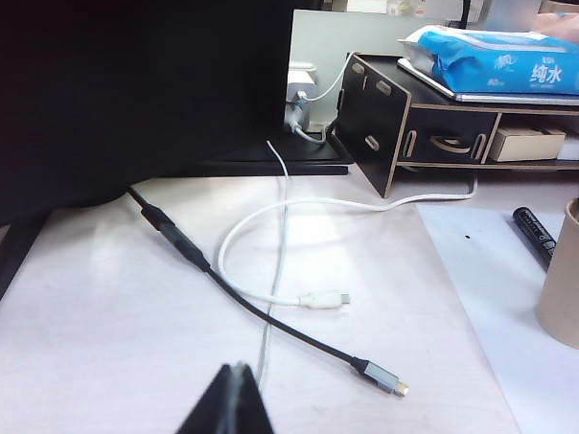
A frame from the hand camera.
Input: How far ahead of your fingertips is the black marker, counting only the way the gripper faces?
Output: Around 31.9 cm to go.
Input: Which side of the fingers is the black marker on, and how far over?
Output: 25.9 cm right to line up with the black marker.
